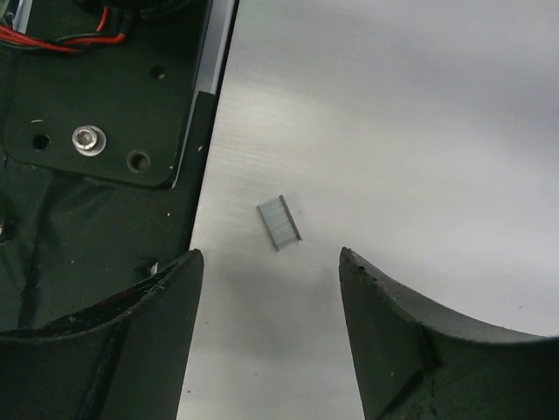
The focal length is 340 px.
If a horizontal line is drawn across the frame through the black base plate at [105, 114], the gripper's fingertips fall below it.
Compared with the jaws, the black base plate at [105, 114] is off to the left.
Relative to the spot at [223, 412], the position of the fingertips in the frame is higher.
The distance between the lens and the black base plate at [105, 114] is 0.147 m.
